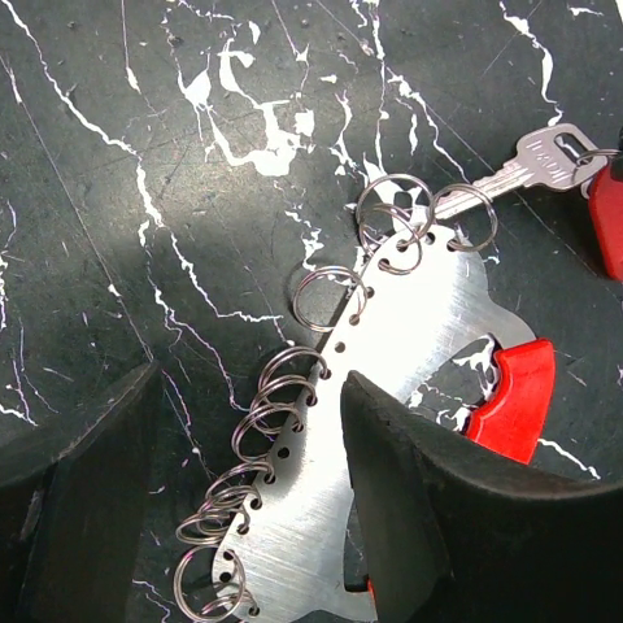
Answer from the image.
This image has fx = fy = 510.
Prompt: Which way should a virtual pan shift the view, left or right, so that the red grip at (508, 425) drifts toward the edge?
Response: left

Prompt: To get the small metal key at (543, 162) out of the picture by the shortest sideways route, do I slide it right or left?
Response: right

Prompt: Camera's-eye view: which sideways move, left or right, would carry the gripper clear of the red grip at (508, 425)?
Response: left

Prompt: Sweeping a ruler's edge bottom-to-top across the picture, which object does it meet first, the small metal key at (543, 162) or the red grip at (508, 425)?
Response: the red grip

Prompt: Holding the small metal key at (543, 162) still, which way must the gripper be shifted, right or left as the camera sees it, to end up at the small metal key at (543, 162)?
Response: right

